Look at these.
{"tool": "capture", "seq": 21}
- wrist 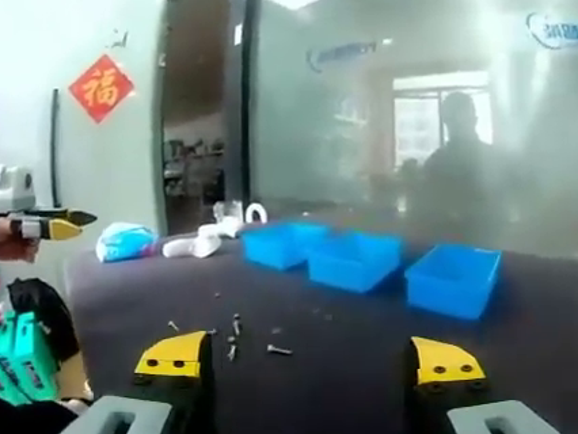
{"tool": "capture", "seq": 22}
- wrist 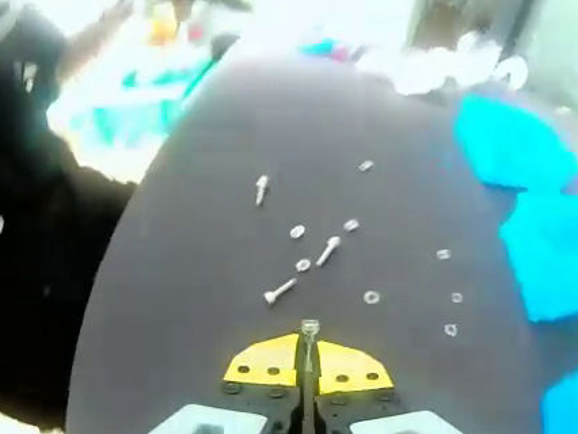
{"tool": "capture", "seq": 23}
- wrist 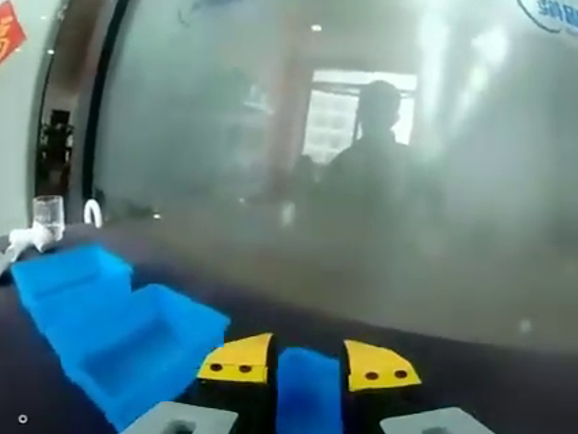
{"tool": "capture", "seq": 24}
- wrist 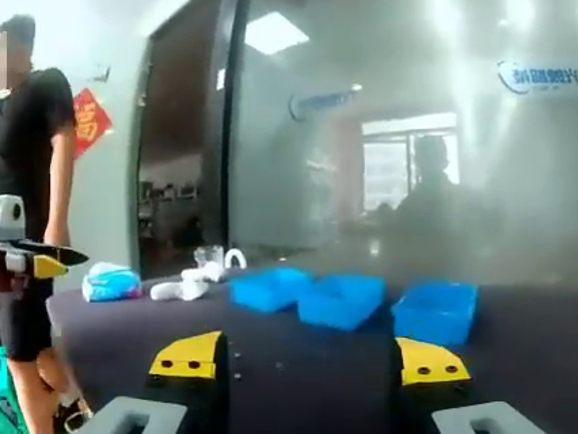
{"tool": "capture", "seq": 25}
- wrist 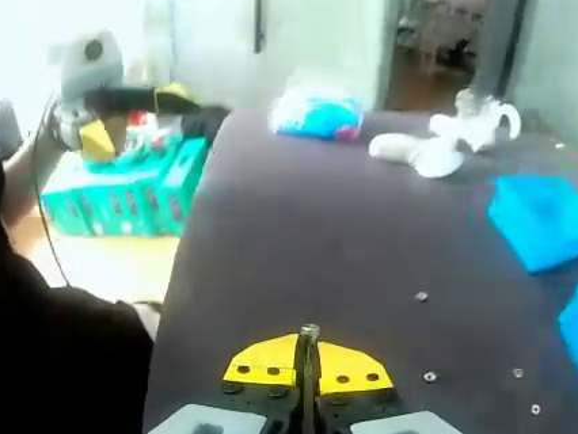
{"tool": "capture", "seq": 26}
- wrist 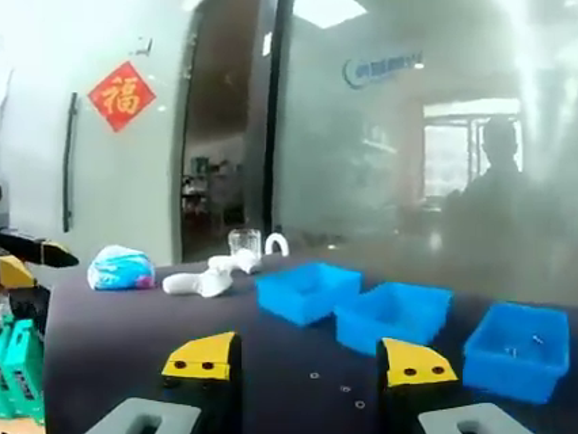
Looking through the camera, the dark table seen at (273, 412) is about 223mm away.
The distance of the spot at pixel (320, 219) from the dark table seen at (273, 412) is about 635mm.
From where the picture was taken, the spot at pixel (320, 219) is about 823mm away.
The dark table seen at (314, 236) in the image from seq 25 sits 286mm from the camera.
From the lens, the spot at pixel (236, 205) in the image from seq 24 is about 1062mm away.
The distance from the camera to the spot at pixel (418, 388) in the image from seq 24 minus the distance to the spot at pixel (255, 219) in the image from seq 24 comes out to -941mm.
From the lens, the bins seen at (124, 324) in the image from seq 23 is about 265mm away.
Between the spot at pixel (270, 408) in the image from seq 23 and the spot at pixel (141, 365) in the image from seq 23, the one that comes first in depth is the spot at pixel (270, 408) in the image from seq 23.
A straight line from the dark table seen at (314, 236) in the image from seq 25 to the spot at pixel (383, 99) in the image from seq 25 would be 1521mm long.
